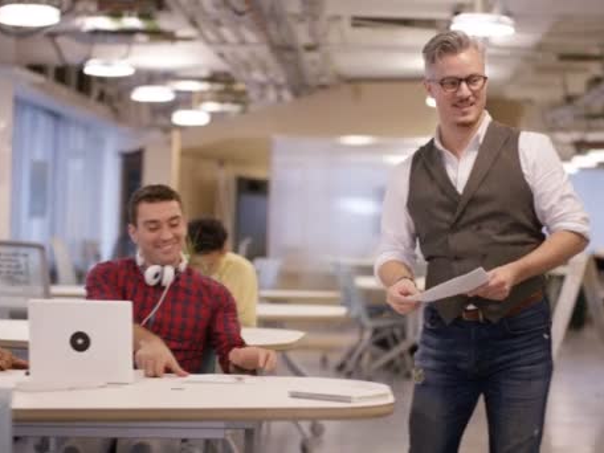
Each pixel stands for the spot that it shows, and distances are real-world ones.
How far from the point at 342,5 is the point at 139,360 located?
937 centimetres

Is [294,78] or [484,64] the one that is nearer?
[484,64]

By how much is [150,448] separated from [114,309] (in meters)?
0.82

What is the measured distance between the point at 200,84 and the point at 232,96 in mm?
3477

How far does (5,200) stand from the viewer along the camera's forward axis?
15160mm

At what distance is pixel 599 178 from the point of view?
115 feet

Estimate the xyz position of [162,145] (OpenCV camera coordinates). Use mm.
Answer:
(-1964, -1145, 18686)

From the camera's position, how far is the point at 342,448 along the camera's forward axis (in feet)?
24.9

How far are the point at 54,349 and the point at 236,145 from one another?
1642 centimetres

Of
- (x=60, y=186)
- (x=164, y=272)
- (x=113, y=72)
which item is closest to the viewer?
(x=164, y=272)

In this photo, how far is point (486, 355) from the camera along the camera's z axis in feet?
10.6

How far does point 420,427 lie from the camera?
132 inches

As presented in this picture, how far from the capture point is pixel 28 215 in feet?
64.6

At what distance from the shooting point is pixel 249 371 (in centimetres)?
416

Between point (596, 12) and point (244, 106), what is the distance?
31.1 ft

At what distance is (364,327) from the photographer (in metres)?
11.7

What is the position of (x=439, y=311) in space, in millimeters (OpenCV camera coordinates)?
(337, 210, 3257)

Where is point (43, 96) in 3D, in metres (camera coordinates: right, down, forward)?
(-3.41, -1.72, 17.51)

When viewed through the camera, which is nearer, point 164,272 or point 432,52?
point 432,52

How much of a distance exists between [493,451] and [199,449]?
119 centimetres

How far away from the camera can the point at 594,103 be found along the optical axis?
18170mm

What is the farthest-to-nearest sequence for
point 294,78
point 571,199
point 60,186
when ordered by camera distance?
point 60,186, point 294,78, point 571,199

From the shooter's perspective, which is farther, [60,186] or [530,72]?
[60,186]
